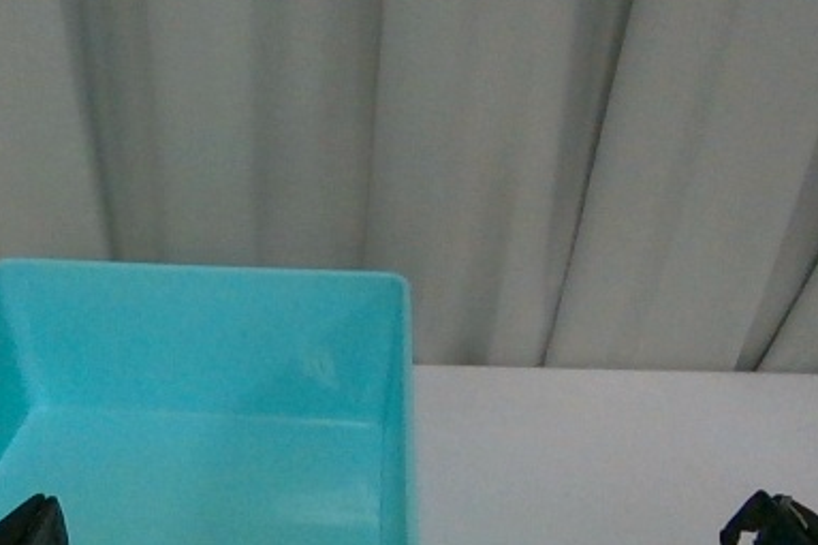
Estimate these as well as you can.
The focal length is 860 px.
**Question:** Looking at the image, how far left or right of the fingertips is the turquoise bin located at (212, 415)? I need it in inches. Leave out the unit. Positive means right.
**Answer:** -2.9

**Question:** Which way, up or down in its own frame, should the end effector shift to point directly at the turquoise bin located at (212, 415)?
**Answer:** down

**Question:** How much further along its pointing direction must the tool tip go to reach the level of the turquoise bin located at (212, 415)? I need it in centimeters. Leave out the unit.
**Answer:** 35.0

